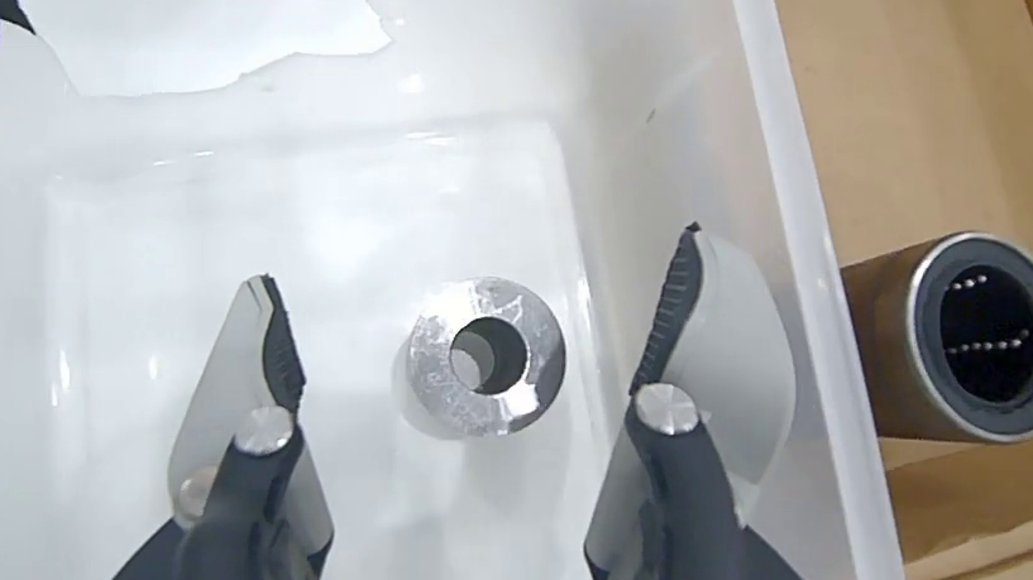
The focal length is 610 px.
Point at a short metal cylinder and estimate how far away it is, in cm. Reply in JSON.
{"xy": [961, 324], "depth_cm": 15.3}
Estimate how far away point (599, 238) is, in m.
0.199
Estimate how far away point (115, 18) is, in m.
0.129
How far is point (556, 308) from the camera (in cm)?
20.0
